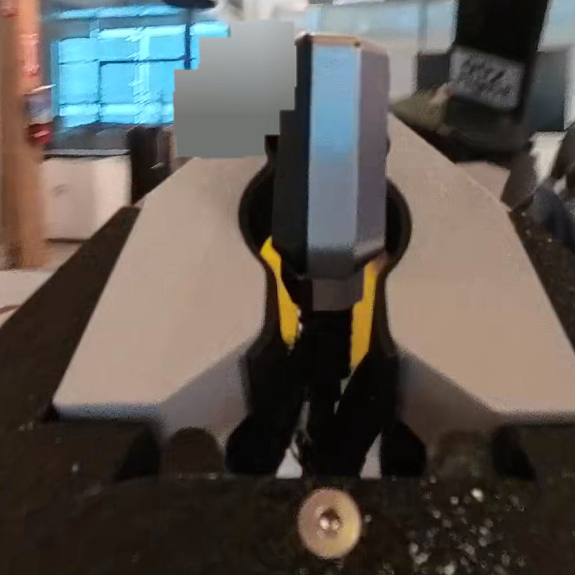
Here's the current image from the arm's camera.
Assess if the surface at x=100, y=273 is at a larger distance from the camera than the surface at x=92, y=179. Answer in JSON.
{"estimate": false}
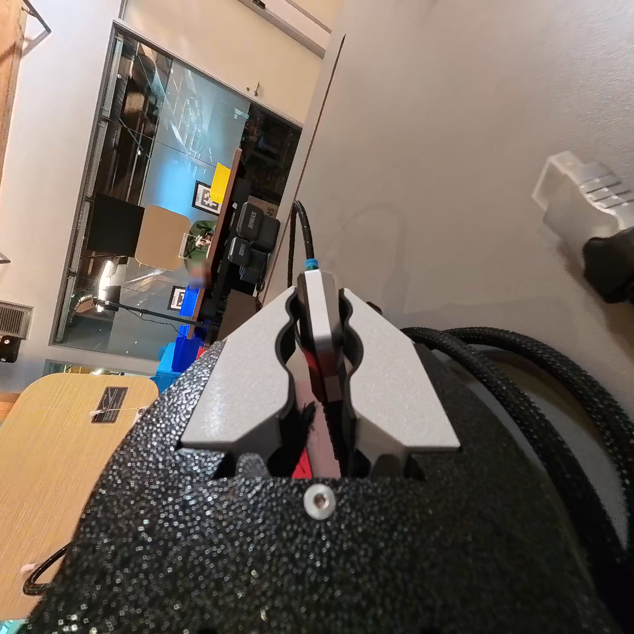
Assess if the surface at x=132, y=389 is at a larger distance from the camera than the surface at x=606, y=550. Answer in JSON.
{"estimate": true}
